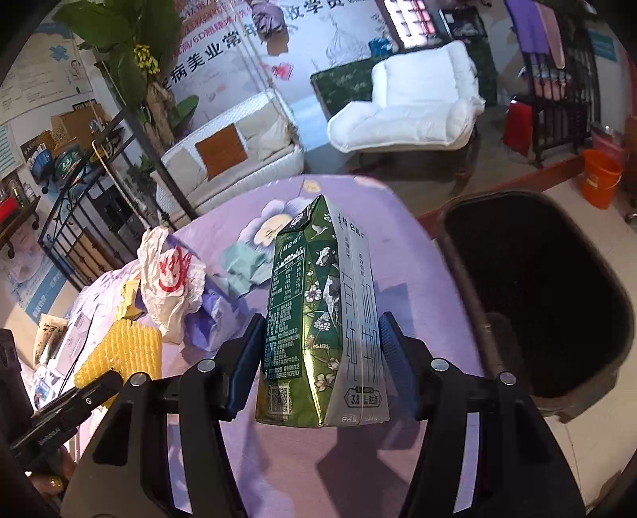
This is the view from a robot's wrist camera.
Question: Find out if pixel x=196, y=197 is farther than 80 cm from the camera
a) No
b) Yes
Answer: b)

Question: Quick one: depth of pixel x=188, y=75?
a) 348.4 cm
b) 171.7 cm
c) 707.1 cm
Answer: b)

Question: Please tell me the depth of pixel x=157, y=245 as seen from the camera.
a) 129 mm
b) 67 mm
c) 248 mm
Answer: c)

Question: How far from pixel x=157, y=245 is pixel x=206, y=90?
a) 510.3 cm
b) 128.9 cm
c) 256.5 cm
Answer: c)

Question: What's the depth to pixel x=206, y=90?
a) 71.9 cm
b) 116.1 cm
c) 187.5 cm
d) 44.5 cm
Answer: c)

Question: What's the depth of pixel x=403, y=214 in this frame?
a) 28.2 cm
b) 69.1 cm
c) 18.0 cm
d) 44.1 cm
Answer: a)

